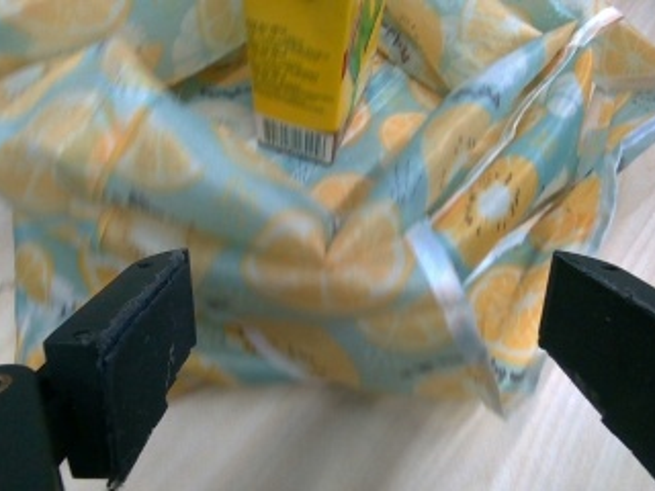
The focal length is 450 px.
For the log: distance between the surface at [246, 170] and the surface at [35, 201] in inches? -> Around 2.5 in.
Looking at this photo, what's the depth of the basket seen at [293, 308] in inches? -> I don't see the basket anywhere in the frame.
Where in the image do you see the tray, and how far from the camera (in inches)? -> I don't see the tray anywhere in the frame.
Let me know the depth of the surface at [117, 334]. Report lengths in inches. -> The depth is 2.6 in.
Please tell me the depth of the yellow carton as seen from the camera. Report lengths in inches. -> I'd say 6.8 in.
